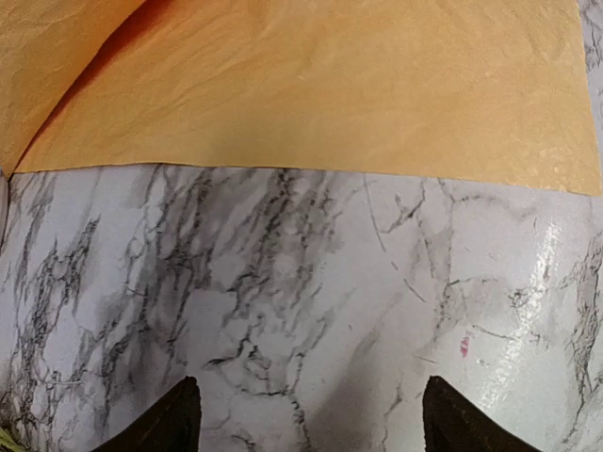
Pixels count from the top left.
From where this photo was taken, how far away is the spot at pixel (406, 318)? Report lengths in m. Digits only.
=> 0.133
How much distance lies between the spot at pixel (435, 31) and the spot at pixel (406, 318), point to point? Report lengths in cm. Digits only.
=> 18.4
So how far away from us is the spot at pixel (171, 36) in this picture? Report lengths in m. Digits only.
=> 0.230
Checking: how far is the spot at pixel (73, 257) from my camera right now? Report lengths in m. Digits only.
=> 0.190
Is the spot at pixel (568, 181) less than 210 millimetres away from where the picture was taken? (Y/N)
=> Y
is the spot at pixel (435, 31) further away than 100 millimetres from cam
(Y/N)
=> Y
